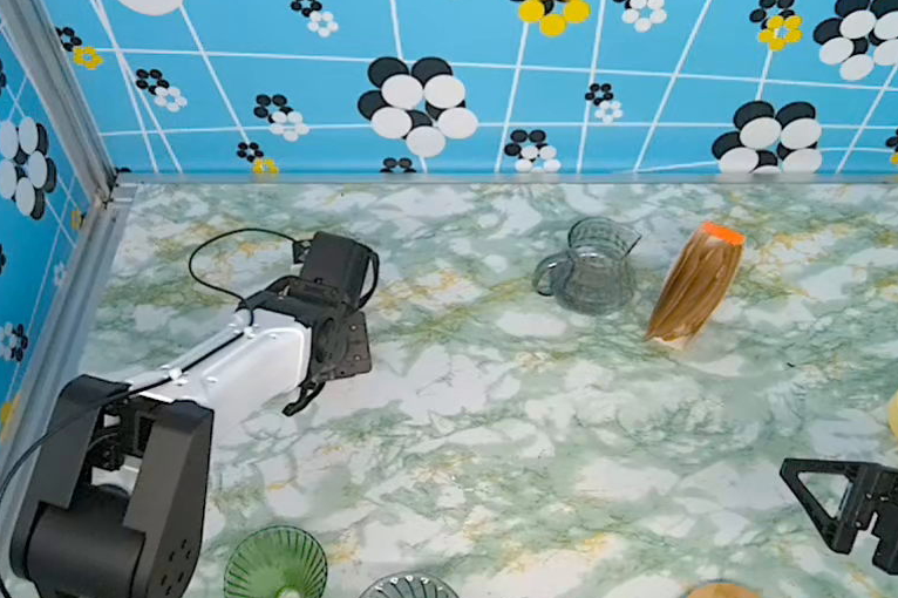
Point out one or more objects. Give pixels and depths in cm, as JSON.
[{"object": "grey glass carafe", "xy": [594, 274], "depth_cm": 103.6}]
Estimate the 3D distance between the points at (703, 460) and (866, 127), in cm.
56.1
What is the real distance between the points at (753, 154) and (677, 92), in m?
0.181
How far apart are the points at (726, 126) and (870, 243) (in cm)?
24.8
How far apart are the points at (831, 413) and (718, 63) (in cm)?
46.4
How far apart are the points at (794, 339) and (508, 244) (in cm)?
38.0
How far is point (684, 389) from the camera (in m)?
1.016
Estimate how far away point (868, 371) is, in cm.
102.7
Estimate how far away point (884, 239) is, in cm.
115.8
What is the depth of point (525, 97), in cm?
117.6
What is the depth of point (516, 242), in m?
1.161
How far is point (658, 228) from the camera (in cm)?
117.6
